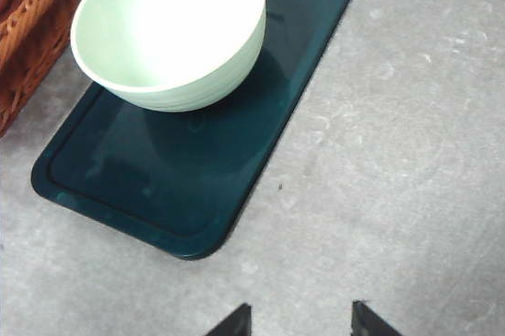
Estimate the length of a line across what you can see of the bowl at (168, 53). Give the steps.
Real span ~ 12.0 cm
Edges: (73, 54), (258, 54)
Apparent span = 258 - 73 = 185 px
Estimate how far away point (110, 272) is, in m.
0.28
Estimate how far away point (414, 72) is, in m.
0.30
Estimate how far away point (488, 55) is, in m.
0.30
